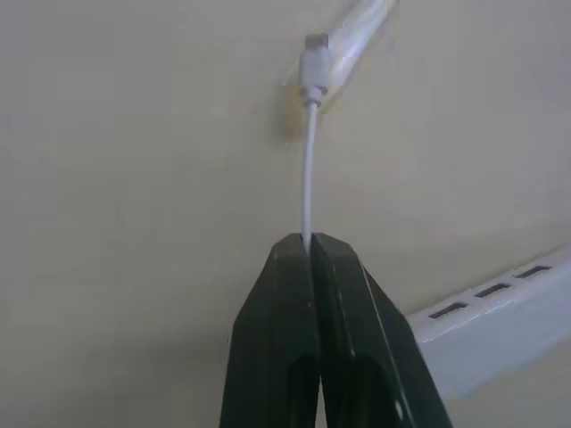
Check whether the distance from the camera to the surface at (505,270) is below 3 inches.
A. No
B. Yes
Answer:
A. No
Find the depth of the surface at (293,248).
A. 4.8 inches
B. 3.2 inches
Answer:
B. 3.2 inches
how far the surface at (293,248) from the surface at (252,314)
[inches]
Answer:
0.8 inches
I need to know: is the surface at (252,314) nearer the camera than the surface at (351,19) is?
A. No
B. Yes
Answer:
B. Yes
